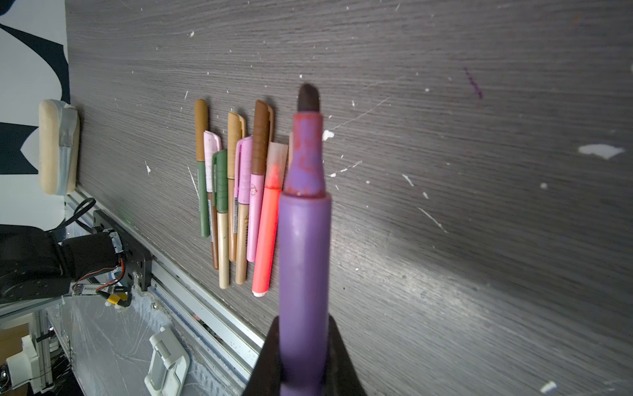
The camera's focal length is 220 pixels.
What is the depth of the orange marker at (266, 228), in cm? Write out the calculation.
Actual size ≈ 13.1 cm
Opposite edges: (257, 296), (278, 143)
Apparent size = sqrt((278 - 257)^2 + (296 - 143)^2) = 154 px
Distance from the camera = focal length * actual size / apparent size = 220 * 13.1 / 154 = 18.7 cm
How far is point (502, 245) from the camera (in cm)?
12.0
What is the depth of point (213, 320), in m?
0.266
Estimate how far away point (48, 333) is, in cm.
85.0
